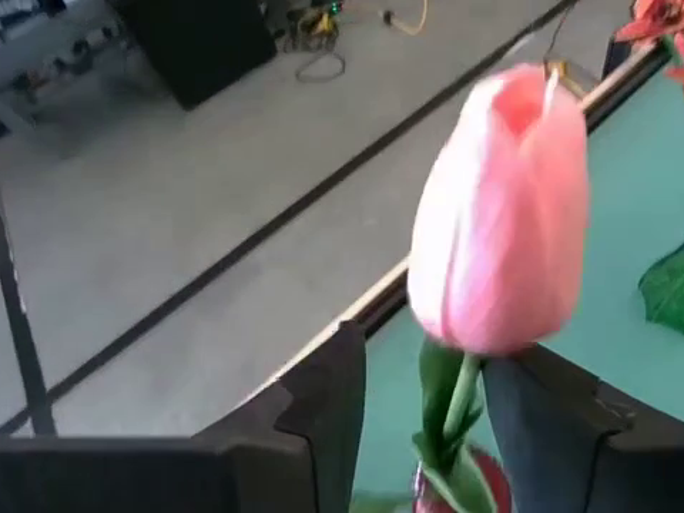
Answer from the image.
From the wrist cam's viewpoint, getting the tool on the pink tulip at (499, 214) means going up.
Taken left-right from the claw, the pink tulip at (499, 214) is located 1 centimeter right.
